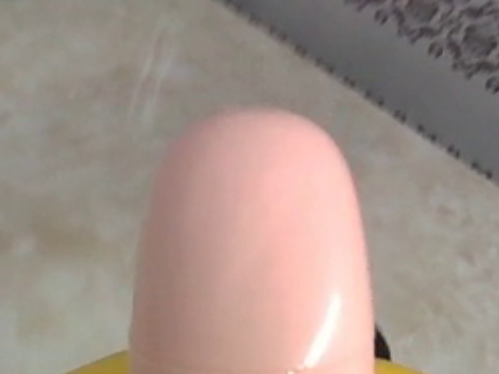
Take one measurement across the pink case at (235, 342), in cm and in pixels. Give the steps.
True size ≈ 2.0 cm
Edge pixels: (131, 342), (373, 342)
Apparent size = 373 − 131 = 242 px
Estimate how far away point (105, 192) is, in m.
0.460
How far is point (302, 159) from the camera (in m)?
0.068
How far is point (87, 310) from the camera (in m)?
0.383
